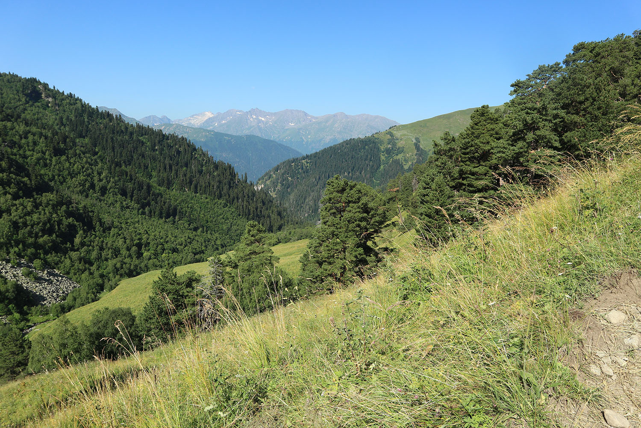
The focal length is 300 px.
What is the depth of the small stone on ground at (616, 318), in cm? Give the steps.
Opposite edges: (603, 317), (627, 317)
Real span: about 22.2 cm
Span in the image = 627 - 603 = 24 px
Depth = focal length * real span / span in the image = 300 * 22.2 / 24 = 277.5 cm
